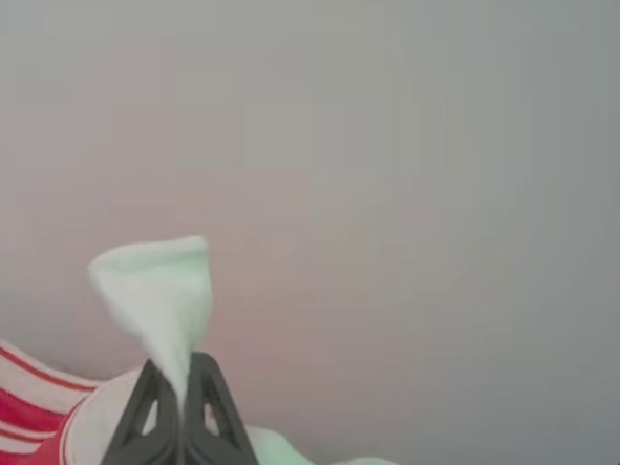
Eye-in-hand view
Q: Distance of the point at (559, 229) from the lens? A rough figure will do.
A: 0.33 m
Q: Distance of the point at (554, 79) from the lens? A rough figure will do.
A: 0.28 m
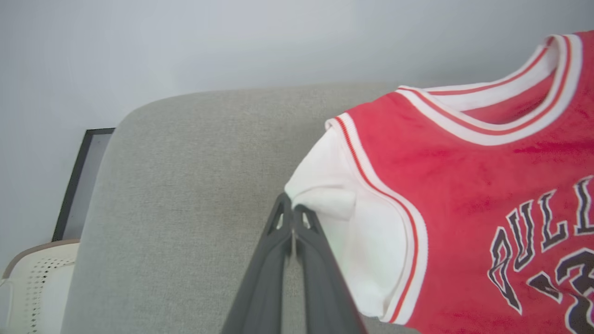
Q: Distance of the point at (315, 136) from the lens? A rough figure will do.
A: 0.30 m
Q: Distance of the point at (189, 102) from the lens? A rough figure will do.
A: 0.36 m
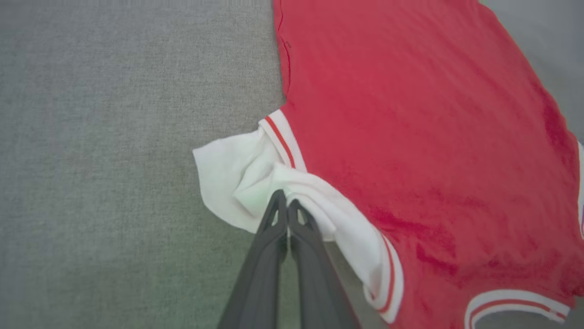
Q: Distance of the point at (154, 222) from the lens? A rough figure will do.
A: 0.14 m
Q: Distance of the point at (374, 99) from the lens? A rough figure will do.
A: 0.19 m
